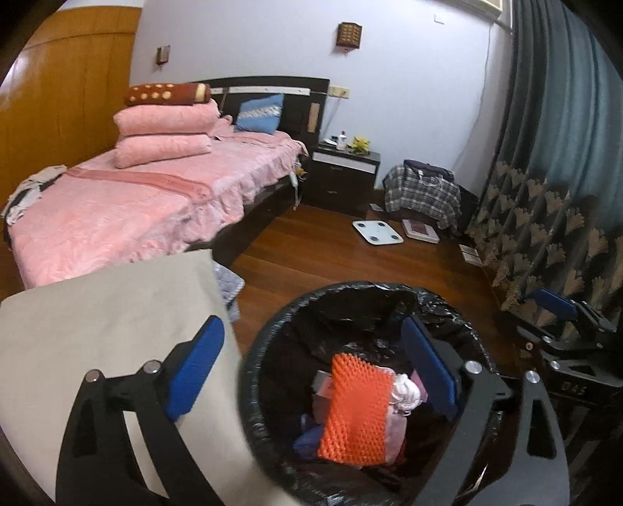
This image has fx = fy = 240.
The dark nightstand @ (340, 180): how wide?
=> Best guess: 49.0cm.
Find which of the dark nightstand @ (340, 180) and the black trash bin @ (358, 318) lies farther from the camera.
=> The dark nightstand, it's more distant.
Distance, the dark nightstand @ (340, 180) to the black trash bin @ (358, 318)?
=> It's about 145.8cm.
